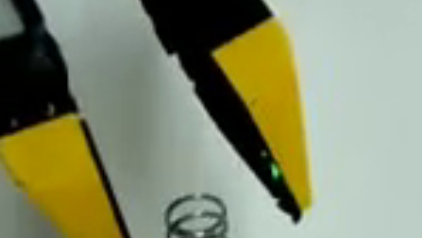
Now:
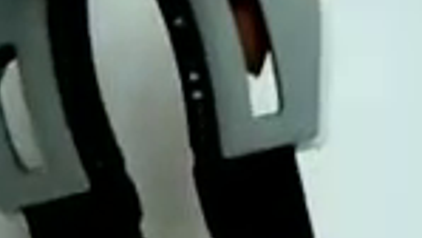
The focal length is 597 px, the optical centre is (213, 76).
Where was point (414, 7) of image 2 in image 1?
[324, 2]
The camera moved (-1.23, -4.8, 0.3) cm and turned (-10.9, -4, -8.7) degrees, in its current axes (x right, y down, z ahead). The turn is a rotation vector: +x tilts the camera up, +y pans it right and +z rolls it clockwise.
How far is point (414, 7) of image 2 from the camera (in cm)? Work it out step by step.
Same point in image 1: (324, 2)
Lens distortion: too large to triangulate
Depth ≈ 27.7 cm
